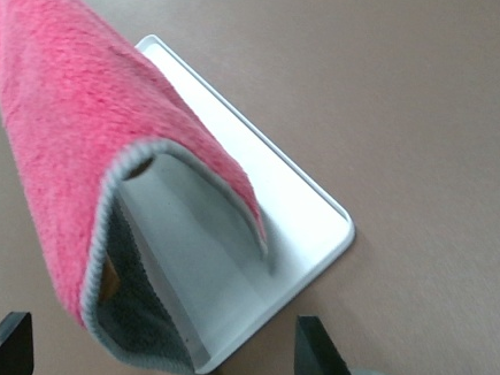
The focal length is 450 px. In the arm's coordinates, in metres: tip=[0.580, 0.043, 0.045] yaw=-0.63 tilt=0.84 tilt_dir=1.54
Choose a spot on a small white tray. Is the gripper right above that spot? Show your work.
Small white tray: pixel (216, 287)
Where the gripper would land: (165, 323)
Error right in the picture ≈ -0.007 m, ignoring height (the point only appears right of the landing spot because of the viewpoint)
Error up in the picture ≈ 0.027 m
Picture right, in the arm's axes = (cos(yaw), sin(yaw)) = (cos(-0.63), sin(-0.63)) = (0.808, -0.589)
Picture up, in the arm's axes = (-sin(yaw), cos(yaw)) = (0.589, 0.808)
Move = error right × picture right + error up × picture up = -0.007 × (0.808, -0.589) + 0.027 × (0.589, 0.808) = (0.010, 0.026) m
New position = tip + move = (0.580, 0.043) + (0.010, 0.026) = (0.590, 0.069) m
Distance to move = √(0.010² + 0.026²) = 0.028 m
Lined up (within 0.02 m)? 0.028 ≥ 0.02, so no
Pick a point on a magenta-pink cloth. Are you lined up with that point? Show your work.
Magenta-pink cloth: pixel (83, 100)
Where the gripper would land: (165, 323)
Error right in the picture ≈ 0.028 m, ignoring height (the point only appears left of the landing spot because of the viewpoint)
Error up in the picture ≈ 0.040 m
Picture right, in the arm's axes = (cos(yaw), sin(yaw)) = (cos(-0.63), sin(-0.63)) = (0.808, -0.589)
Picture up, in the arm's axes = (-sin(yaw), cos(yaw)) = (0.589, 0.808)
Move = error right × picture right + error up × picture up = 0.028 × (0.808, -0.589) + 0.040 × (0.589, 0.808) = (0.046, 0.016) m
New position = tip + move = (0.580, 0.043) + (0.046, 0.016) = (0.626, 0.059) m
Distance to move = √(0.046² + 0.016²) = 0.049 m
Lined up (within 0.02 m)? 0.049 ≥ 0.02, so no
